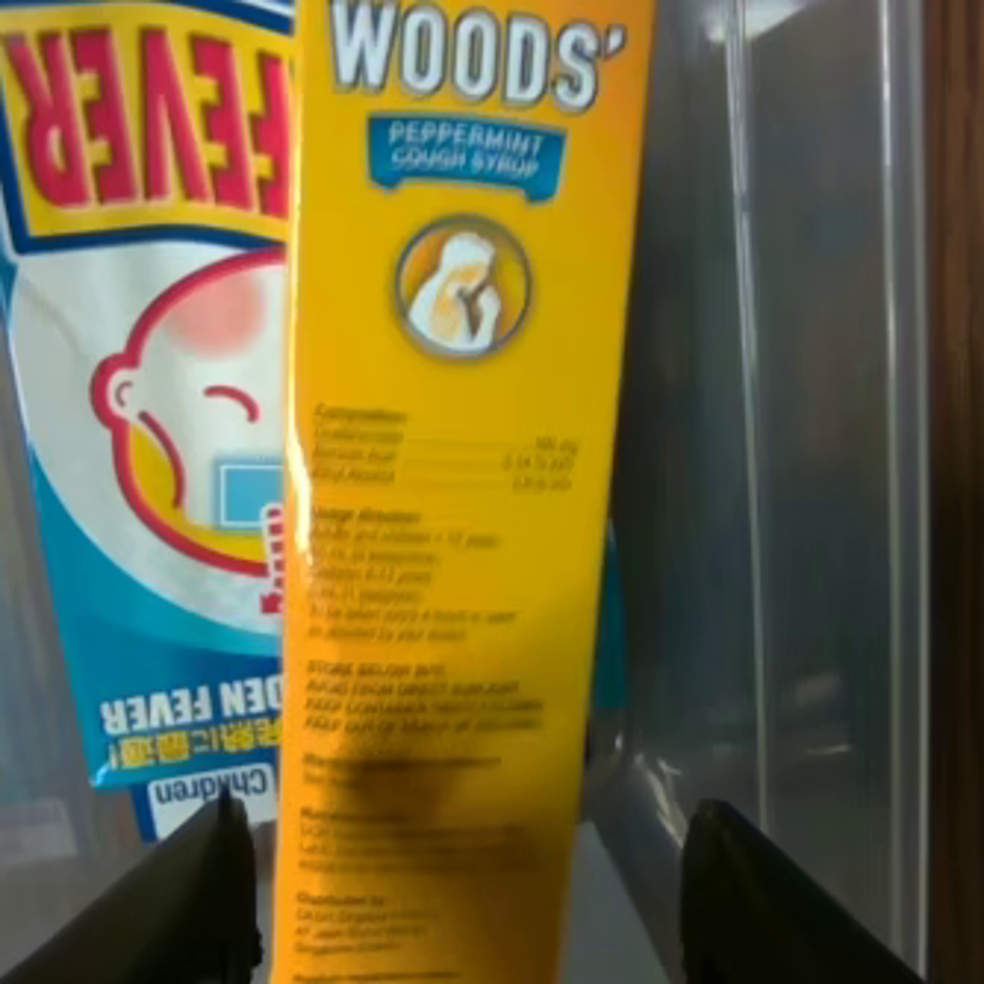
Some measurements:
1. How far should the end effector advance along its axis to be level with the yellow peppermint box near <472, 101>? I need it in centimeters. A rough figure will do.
approx. 4 centimeters
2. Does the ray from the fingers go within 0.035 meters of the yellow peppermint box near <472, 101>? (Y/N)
N
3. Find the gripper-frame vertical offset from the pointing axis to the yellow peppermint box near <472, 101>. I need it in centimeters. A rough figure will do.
up 7 centimeters
